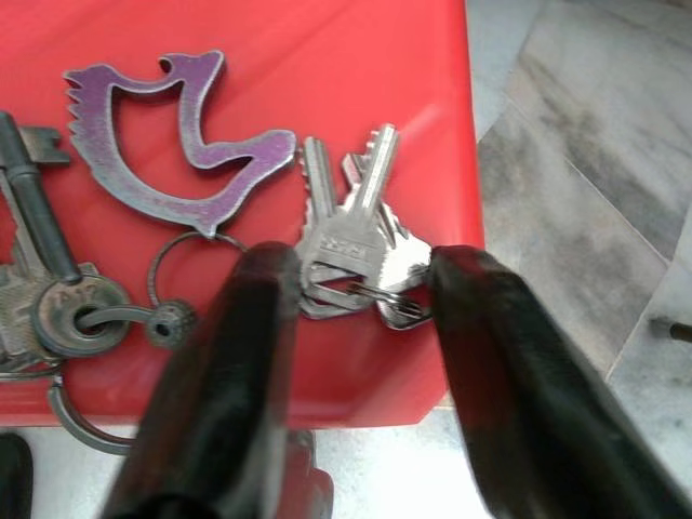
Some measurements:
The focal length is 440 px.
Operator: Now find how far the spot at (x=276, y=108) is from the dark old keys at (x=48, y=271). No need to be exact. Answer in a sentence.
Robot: The vector from the dark old keys at (x=48, y=271) to the spot at (x=276, y=108) has a length of 70 millimeters.
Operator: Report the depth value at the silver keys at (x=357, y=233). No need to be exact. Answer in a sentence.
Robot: The estimated depth of the silver keys at (x=357, y=233) from the camera is 106 millimeters.
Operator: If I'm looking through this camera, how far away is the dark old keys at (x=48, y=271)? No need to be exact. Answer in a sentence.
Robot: The distance from the camera to the dark old keys at (x=48, y=271) comes out to 97 millimeters.
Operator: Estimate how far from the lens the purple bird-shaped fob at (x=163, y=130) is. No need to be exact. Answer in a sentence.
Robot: From the viewpoint of this photo, the purple bird-shaped fob at (x=163, y=130) is 115 millimeters away.
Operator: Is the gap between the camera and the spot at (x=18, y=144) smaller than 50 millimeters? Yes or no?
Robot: No.
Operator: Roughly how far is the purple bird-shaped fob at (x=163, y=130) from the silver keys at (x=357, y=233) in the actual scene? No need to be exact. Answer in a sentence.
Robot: Taking depth into account, the purple bird-shaped fob at (x=163, y=130) and the silver keys at (x=357, y=233) are 59 millimeters apart.
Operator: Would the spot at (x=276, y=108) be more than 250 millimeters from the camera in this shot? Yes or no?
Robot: No.
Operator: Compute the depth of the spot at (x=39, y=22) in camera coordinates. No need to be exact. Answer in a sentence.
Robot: The estimated depth of the spot at (x=39, y=22) from the camera is 127 millimeters.
